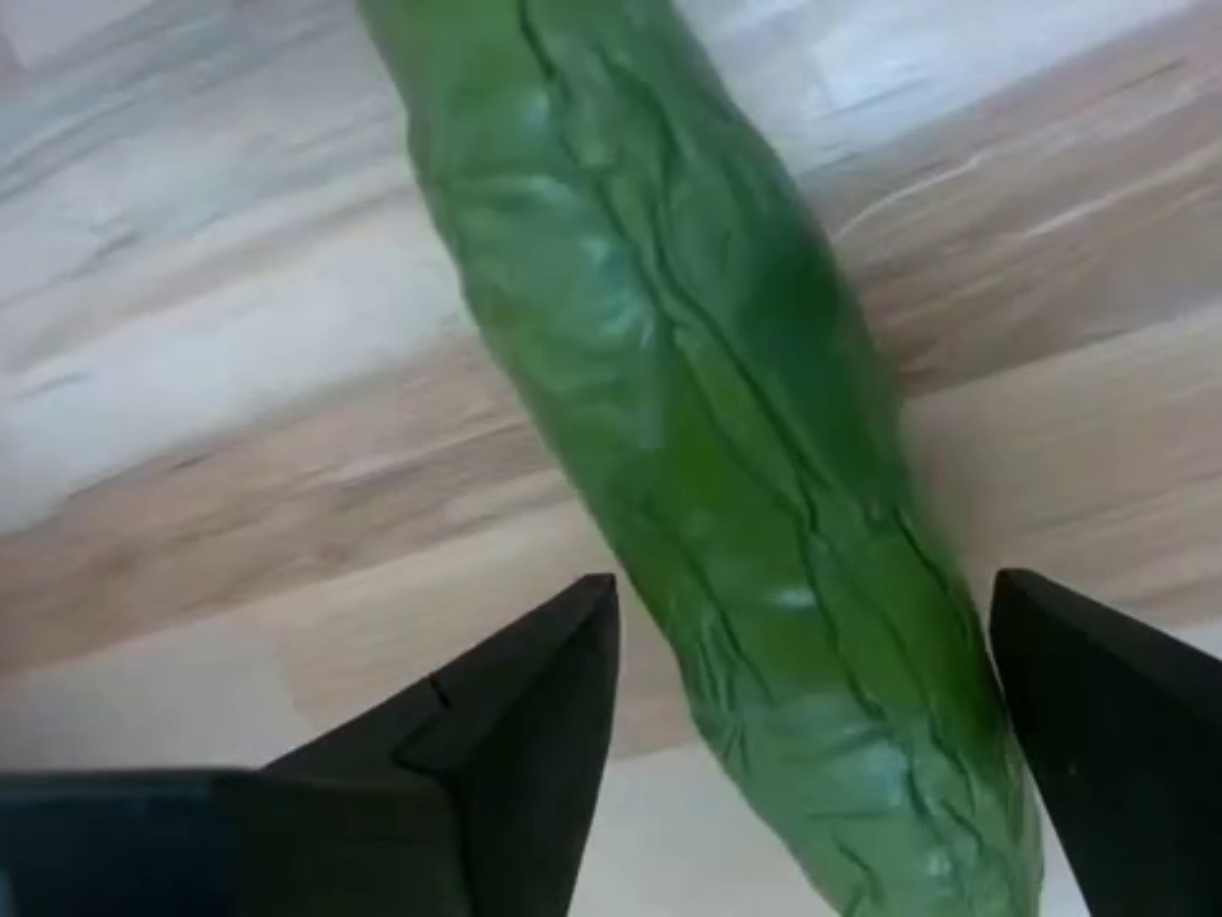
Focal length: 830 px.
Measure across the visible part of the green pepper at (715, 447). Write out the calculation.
Physical span ≈ 3.8 cm
Endpoints: (592, 509), (879, 366)
Apparent span = √((879 - 592)² + (509 - 366)²) = 321 px
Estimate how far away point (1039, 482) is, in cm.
12.0
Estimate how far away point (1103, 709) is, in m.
0.080
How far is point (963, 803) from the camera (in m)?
0.098
